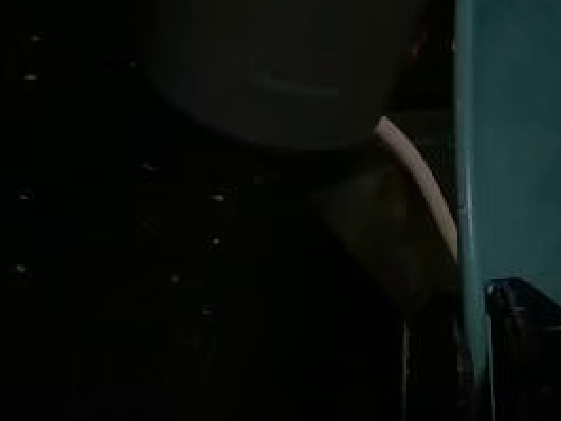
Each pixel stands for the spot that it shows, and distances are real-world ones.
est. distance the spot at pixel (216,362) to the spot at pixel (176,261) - 4.7 cm
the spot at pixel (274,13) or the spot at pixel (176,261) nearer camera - the spot at pixel (176,261)
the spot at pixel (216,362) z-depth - 26.3 cm
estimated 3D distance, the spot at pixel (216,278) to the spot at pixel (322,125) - 11.0 cm
